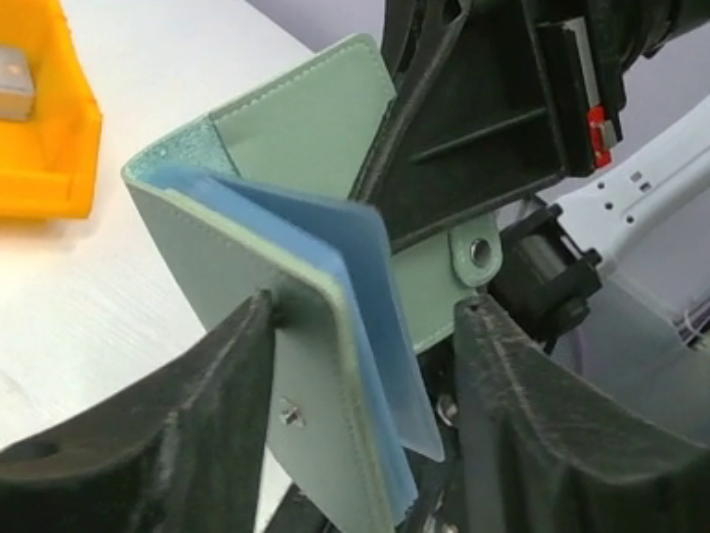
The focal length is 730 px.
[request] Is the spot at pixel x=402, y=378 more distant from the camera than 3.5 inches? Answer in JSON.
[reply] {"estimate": true}
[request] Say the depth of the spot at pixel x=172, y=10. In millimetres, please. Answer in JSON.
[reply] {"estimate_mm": 754}
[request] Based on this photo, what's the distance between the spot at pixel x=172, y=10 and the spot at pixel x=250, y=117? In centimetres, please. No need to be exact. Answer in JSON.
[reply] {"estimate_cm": 63}
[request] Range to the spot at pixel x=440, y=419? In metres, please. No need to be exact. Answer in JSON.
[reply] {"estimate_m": 0.57}
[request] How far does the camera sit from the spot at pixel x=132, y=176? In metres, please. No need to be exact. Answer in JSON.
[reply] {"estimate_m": 0.18}
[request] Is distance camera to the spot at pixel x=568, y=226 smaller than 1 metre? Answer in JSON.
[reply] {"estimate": true}
